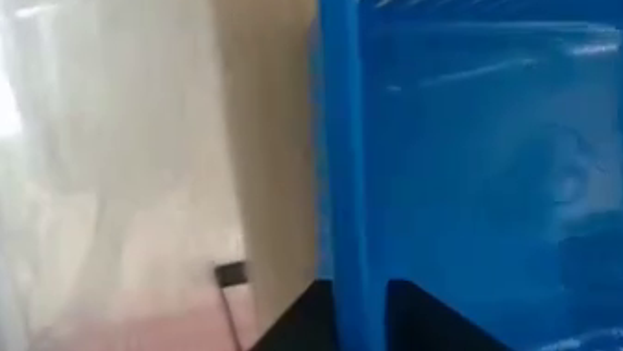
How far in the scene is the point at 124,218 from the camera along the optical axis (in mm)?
285

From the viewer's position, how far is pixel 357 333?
0.089 metres

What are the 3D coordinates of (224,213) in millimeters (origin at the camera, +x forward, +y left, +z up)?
(297, 43, -19)

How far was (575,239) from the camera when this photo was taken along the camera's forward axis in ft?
0.854

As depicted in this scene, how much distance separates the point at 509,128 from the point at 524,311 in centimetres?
8.1

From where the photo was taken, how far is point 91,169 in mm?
279

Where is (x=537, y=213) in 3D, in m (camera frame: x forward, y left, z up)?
(0.255, -0.096, -0.016)

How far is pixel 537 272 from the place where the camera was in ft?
0.847

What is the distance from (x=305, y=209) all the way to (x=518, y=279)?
0.359 feet

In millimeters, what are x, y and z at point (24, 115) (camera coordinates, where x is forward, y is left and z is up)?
(268, 126, 26)

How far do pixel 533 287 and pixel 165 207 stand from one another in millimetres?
173

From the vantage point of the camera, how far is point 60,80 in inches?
10.66

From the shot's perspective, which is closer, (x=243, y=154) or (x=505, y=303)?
(x=505, y=303)

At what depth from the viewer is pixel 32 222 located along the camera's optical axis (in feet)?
0.901

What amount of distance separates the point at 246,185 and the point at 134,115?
62 mm

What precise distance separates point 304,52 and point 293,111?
2.9 cm

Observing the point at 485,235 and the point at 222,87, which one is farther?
the point at 222,87

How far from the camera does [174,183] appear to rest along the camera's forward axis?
28.9cm

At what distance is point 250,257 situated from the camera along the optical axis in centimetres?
30.3

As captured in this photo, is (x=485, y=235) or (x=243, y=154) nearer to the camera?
(x=485, y=235)

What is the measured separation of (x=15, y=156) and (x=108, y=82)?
52 millimetres
